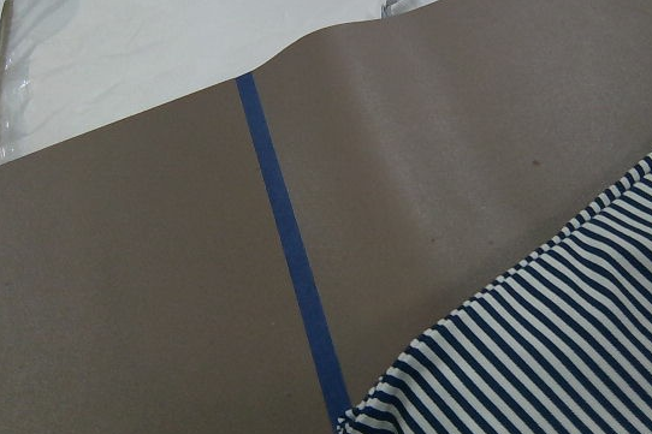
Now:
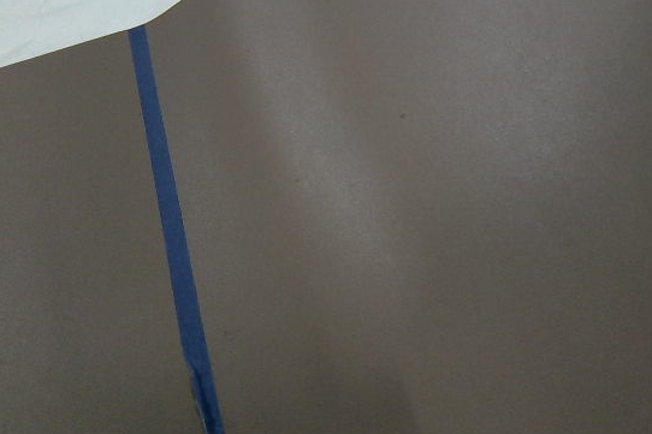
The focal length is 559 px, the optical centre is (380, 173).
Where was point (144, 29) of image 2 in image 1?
[252, 77]
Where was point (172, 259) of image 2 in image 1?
[305, 328]
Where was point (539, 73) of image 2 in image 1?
out of view
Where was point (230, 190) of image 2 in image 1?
[357, 252]
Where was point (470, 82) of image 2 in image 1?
[604, 124]
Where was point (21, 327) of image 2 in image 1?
[159, 402]
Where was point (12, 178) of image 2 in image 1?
[134, 242]
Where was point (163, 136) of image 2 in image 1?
[281, 194]
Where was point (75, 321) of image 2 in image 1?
[213, 396]
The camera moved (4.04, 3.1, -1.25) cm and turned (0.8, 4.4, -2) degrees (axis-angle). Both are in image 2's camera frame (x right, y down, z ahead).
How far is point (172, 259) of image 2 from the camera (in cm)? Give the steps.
In image 1: (305, 328)
Lens distortion: small
Corrected for the turn = (305, 328) rotated by (-0.8, -4.4, 2) degrees = (255, 335)
Parallax in x = 255 − 172 = 83 px
Pixels from centre = 255 − 380 = -125 px
Depth = (focal length × move right − pixels from centre × move ahead) ÷ parallax = (559 × 4.04 − (-125) × (-1.25)) ÷ 83 = (2258.36 − 156.25) ÷ 83 = 2102.11 ÷ 83 = 25.3 cm
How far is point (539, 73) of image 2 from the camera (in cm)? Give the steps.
In image 1: out of view, so can't triangulate
Depth ≈ 28.9 cm
